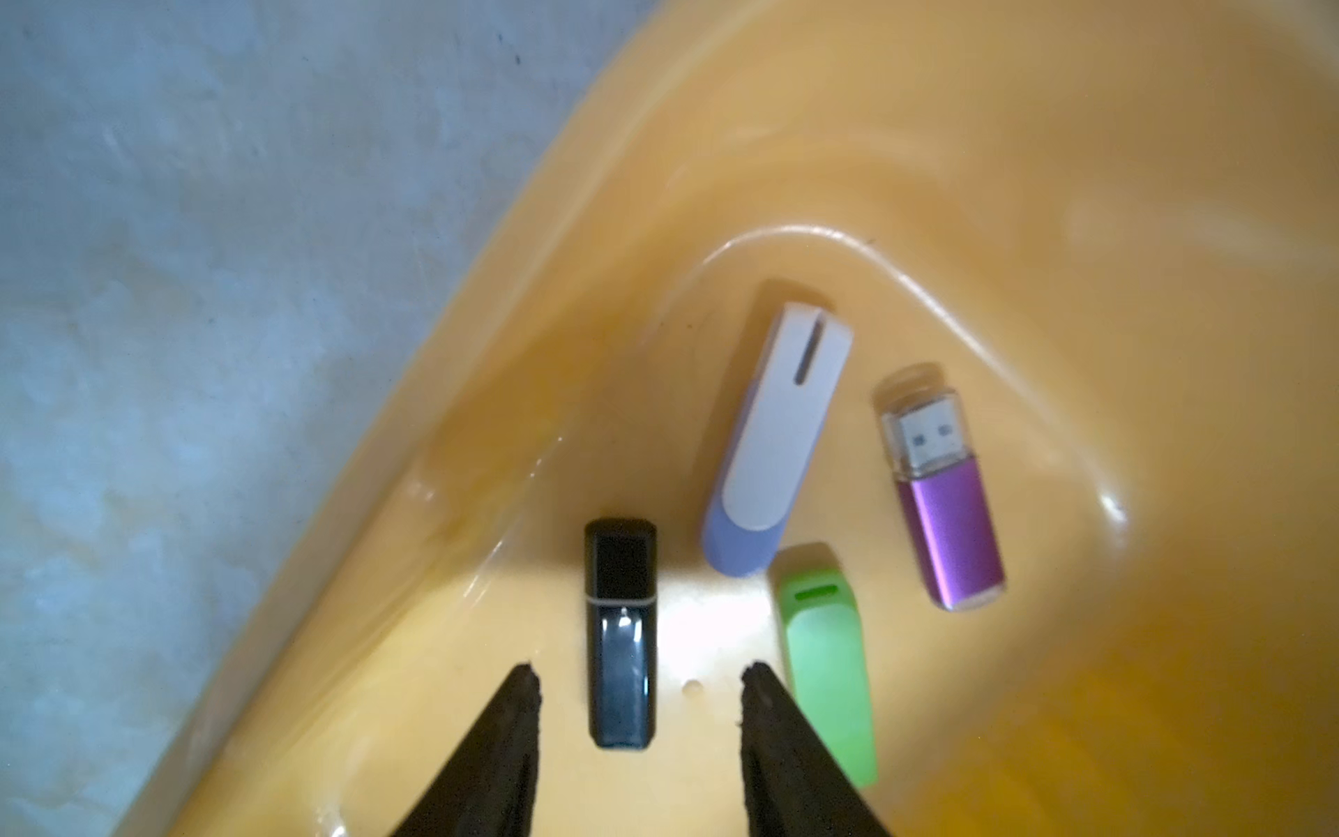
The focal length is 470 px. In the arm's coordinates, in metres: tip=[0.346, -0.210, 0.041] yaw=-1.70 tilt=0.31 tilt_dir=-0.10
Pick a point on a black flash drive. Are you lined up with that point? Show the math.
Black flash drive: at (621, 542)
Going straight down, the gripper lands at: (652, 635)
Error right in the picture ≈ -0.008 m
Error up in the picture ≈ 0.022 m
Picture right, in the arm's axes = (cos(yaw), sin(yaw)) = (cos(-1.70), sin(-1.70)) = (-0.129, -0.992)
Picture up, in the arm's axes = (-sin(yaw), cos(yaw)) = (0.992, -0.129)
Move = error right × picture right + error up × picture up = -0.008 × (-0.129, -0.992) + 0.022 × (0.992, -0.129) = (0.023, 0.005) m
Target = tip + move = (0.346, -0.210) + (0.023, 0.005) = (0.369, -0.205) m
Distance to move = √(0.023² + 0.005²) = 0.024 m
Lined up (within 0.02 m)? 0.024 ≥ 0.02, so no
